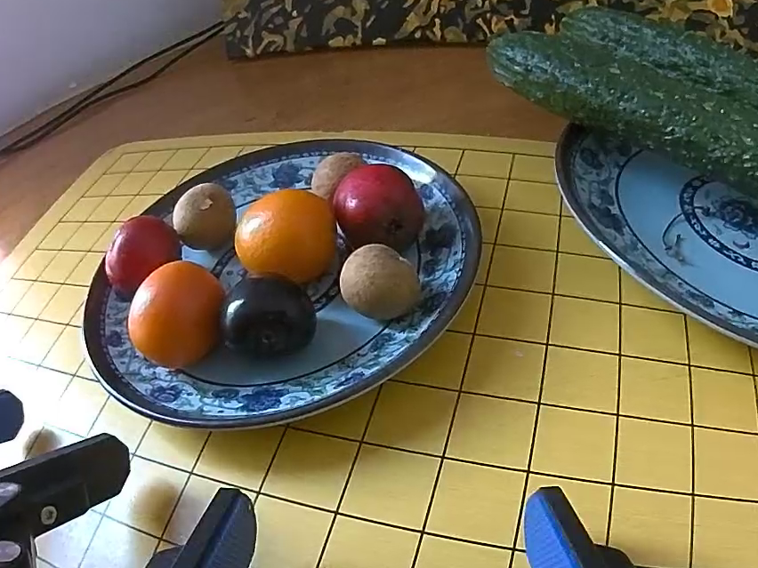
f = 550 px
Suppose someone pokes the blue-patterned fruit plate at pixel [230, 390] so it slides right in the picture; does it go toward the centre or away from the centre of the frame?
Toward the centre
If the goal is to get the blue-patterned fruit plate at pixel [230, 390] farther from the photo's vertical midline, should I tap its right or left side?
Right
